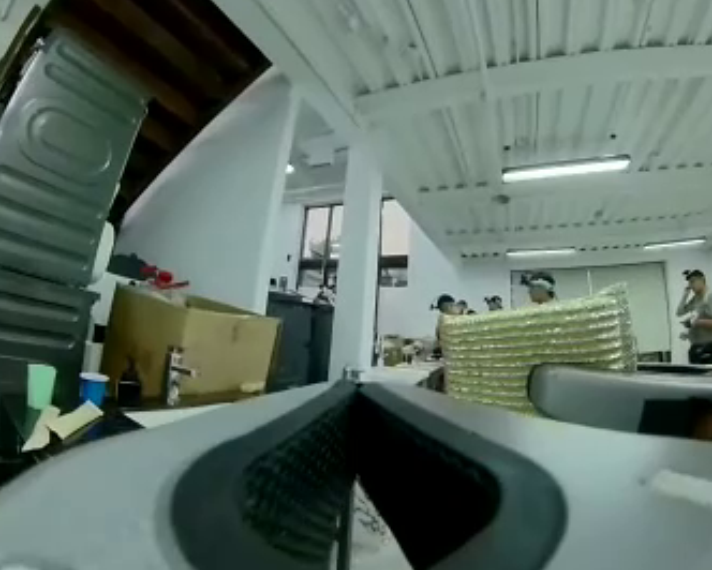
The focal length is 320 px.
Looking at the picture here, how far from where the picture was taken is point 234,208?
1.845 meters

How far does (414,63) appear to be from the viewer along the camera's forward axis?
6.106ft

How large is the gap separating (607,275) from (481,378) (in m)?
5.735

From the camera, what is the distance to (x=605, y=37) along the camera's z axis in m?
1.377

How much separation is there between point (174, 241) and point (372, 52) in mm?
1881

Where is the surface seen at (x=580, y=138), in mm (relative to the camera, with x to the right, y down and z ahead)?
(2083, -1275, 2430)

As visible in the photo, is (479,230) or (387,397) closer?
(387,397)

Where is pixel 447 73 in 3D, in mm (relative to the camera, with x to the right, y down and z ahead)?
(657, -1465, 1925)

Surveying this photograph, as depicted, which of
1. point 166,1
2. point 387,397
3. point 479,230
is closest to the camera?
point 387,397

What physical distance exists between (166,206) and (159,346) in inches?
61.93

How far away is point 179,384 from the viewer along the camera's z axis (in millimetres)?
972

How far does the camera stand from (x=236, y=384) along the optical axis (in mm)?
1290

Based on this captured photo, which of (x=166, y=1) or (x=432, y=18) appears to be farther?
(x=432, y=18)

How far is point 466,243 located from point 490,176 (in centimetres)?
148.9

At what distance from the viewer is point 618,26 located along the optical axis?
1.270 meters

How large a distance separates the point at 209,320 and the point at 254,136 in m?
1.346

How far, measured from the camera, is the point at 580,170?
2.315 m

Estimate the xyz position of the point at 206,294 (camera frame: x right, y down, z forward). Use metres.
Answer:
(-0.873, 0.075, 1.819)

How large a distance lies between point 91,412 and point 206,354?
0.535m

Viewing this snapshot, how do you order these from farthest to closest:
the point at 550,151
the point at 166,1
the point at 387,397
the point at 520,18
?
the point at 550,151, the point at 520,18, the point at 166,1, the point at 387,397

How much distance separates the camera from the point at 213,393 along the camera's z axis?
3.879 feet

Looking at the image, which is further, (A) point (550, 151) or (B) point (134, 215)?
(A) point (550, 151)

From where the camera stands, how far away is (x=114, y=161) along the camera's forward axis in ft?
3.181
